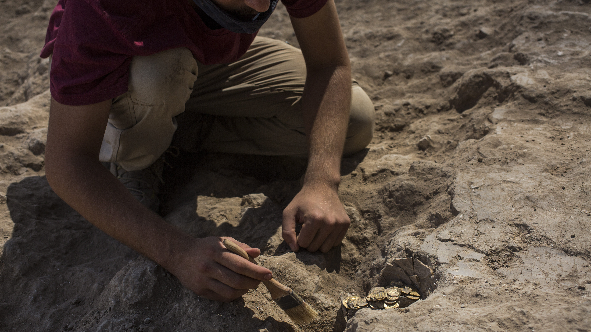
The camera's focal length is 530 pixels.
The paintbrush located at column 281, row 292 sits 738 mm from the camera.
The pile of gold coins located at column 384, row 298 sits 738 mm from the camera.
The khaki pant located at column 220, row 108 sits 1114 mm from the camera.
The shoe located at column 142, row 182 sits 1029 mm from the camera.
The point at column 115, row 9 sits 748 mm from the camera.
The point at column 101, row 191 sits 780 mm from the camera.
